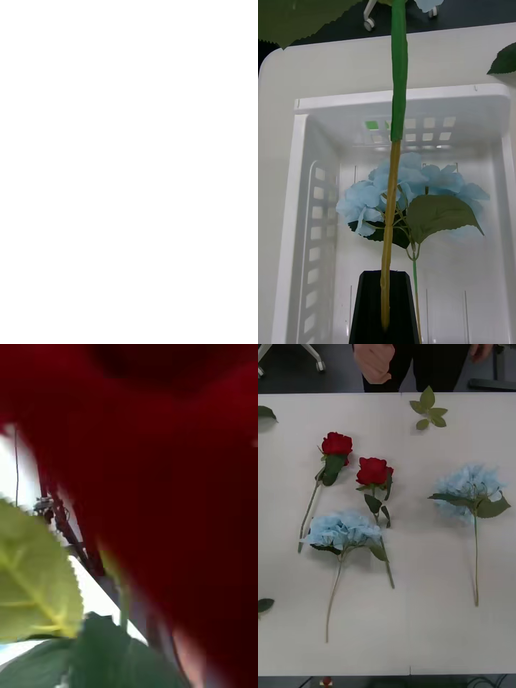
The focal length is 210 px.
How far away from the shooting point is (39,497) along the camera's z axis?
1.14 metres

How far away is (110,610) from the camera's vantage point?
0.70 metres
